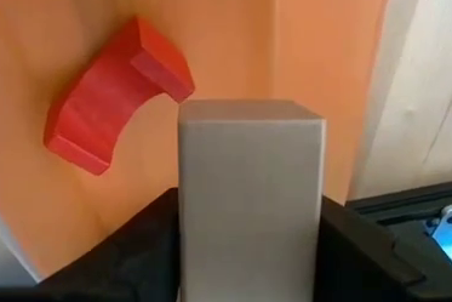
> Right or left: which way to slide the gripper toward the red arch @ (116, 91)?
left
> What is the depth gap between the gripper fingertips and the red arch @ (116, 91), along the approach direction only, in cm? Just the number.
6.9
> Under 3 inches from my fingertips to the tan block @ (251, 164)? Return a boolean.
True
